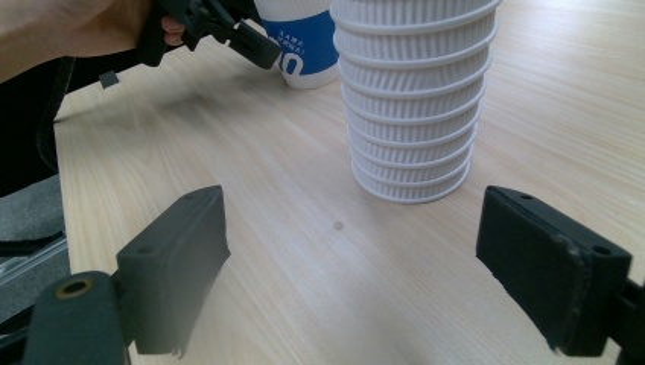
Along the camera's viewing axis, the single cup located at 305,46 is 29.0 cm out.
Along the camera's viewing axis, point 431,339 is 14.7 cm out.
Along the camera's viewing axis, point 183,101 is 35.3 cm out.
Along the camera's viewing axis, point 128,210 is 24.4 cm out.
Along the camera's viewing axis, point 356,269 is 17.8 cm out.
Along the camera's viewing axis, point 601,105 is 23.6 cm out.
